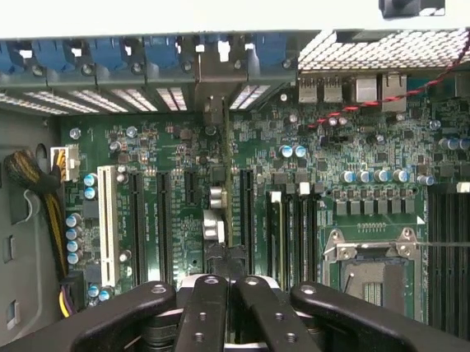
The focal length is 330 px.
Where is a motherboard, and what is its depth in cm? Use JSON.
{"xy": [323, 201], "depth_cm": 24.3}
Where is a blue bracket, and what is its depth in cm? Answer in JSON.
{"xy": [53, 53], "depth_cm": 11.9}
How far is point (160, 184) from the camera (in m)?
0.238
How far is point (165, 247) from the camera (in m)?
0.241
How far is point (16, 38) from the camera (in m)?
0.091
